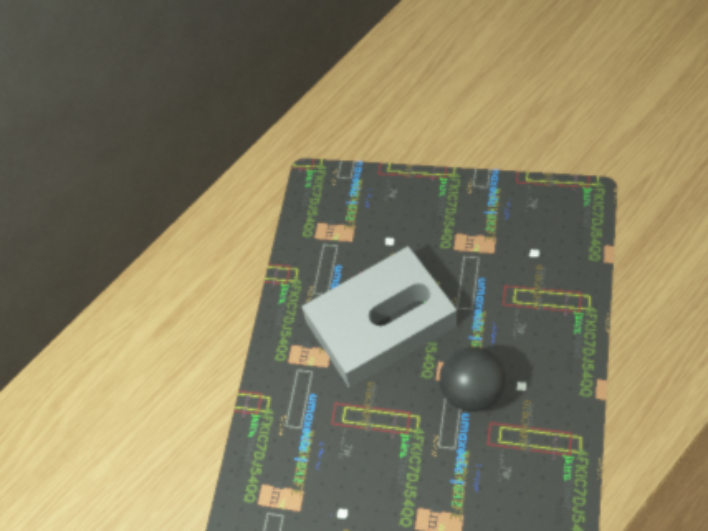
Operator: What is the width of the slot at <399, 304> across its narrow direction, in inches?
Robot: 1
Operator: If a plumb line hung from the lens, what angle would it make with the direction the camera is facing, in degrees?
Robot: 31
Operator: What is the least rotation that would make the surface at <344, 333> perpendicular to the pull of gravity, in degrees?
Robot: 0
